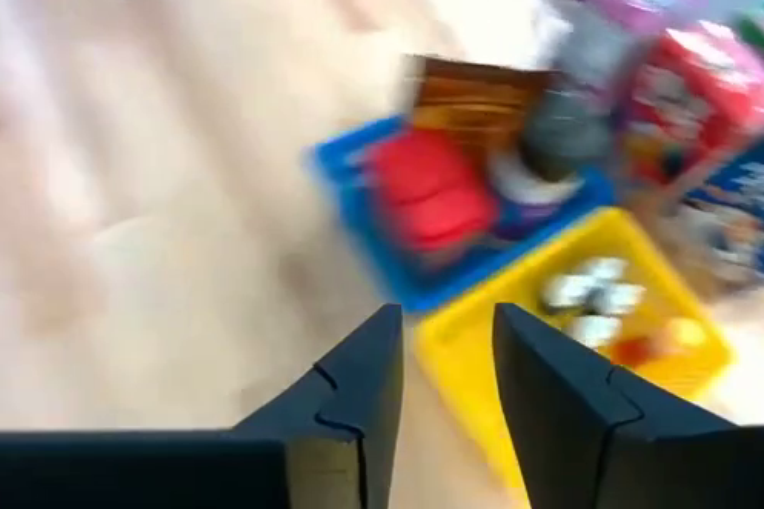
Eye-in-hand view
**Figure out the three-component gripper-frame offset to the dark jar located at x=564, y=133. [inches]**
2.6 inches to the right, then 0.8 inches up, then 6.2 inches forward

